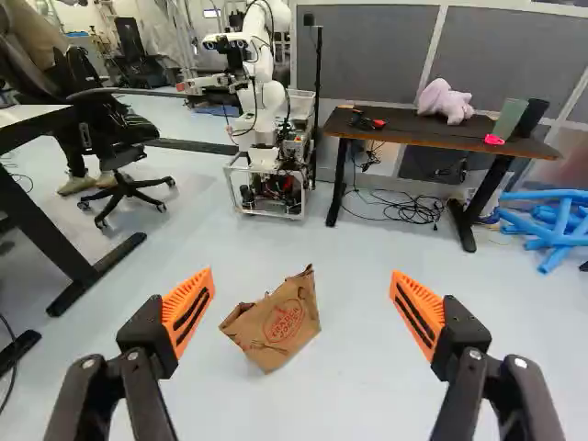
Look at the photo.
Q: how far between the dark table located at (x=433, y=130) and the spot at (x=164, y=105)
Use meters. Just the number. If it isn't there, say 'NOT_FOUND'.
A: 4.65
